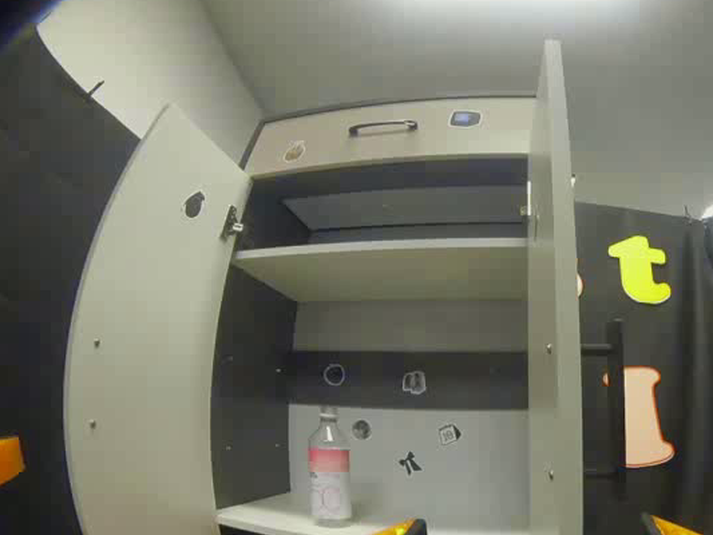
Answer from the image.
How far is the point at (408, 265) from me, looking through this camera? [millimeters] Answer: about 720 millimeters
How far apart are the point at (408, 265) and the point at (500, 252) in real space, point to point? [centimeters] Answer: about 16.4 centimeters
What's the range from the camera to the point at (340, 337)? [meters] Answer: about 0.897 meters
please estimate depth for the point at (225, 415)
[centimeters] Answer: about 74.6 centimeters
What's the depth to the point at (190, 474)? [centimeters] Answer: about 62.9 centimeters
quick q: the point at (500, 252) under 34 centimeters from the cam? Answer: no
